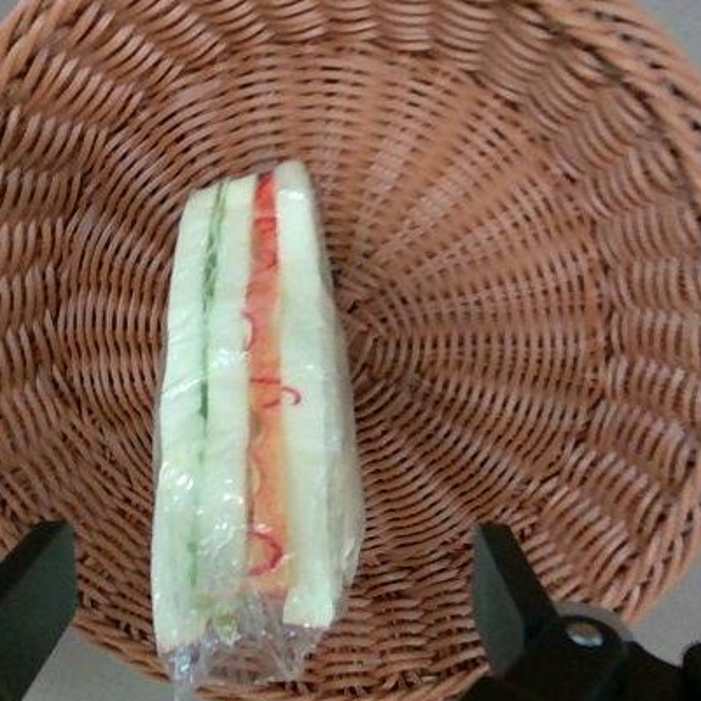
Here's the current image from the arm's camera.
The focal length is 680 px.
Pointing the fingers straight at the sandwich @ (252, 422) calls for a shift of 0.9cm to the left and 1.8cm up.
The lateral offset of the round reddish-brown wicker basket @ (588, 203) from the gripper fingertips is 10.6cm to the right.
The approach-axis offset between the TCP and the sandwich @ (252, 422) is 3.1cm.
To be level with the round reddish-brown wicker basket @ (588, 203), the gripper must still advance 9.4cm.
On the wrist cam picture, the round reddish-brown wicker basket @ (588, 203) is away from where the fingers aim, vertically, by 7.9cm up.
